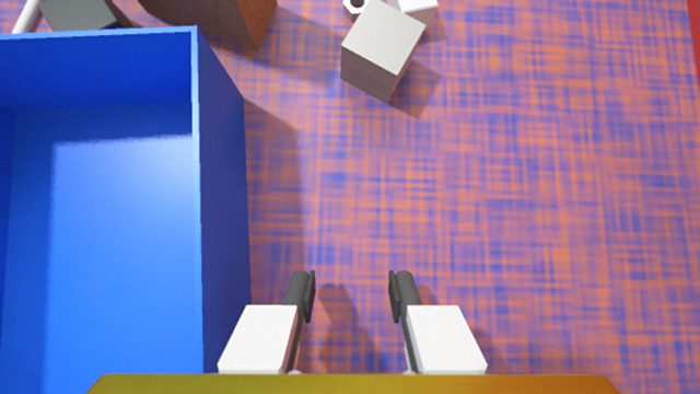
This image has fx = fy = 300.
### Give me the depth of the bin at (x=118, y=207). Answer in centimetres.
17.9 cm

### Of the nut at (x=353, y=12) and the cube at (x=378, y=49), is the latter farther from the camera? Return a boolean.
false

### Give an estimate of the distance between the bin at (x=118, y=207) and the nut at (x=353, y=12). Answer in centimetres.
19.1 cm

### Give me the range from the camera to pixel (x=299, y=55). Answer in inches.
7.9 in

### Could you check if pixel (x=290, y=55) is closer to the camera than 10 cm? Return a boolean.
false

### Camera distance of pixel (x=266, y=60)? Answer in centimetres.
19.9 cm

